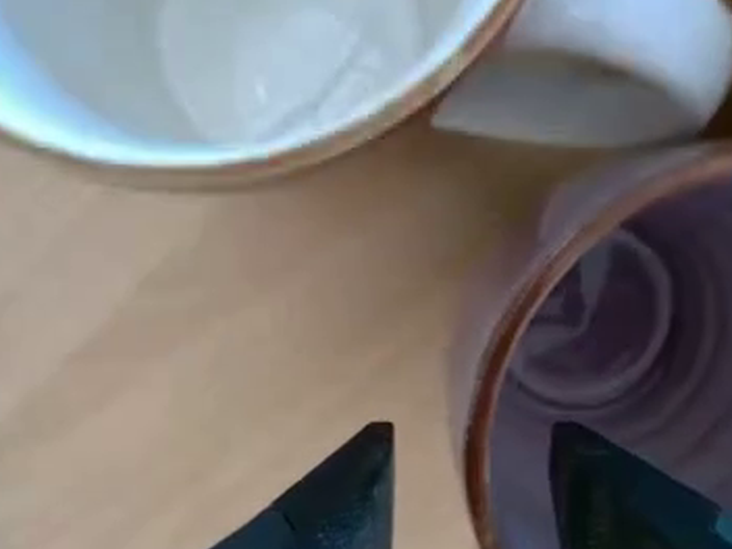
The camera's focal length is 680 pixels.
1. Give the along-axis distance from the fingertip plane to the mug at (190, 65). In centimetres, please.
9.9 centimetres
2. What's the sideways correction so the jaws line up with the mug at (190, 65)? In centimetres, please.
left 7.0 centimetres
